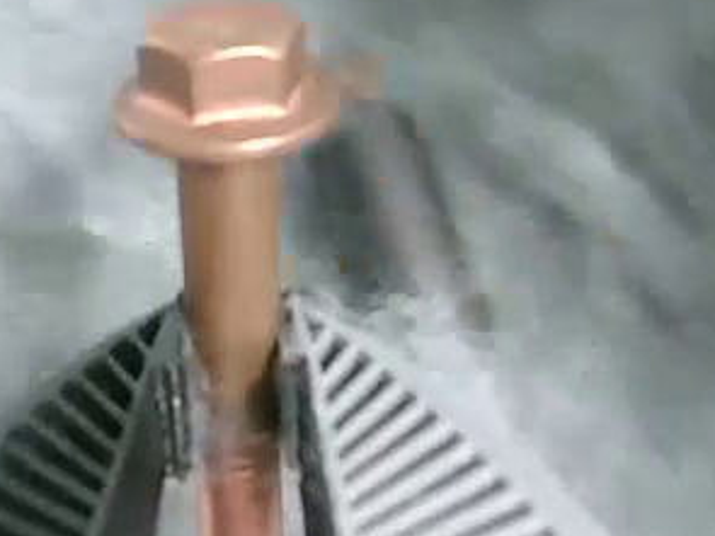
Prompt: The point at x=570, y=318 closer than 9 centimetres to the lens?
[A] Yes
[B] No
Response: B

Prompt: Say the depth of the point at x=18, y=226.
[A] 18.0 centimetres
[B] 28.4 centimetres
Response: A

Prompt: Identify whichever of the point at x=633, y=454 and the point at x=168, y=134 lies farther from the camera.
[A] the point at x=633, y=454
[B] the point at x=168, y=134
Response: A

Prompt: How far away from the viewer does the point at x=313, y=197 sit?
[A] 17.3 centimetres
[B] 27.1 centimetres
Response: A

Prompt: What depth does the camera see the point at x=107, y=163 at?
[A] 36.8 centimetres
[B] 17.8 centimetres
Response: B

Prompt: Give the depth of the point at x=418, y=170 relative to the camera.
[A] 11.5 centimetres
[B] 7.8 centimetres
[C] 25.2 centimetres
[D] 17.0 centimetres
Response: D

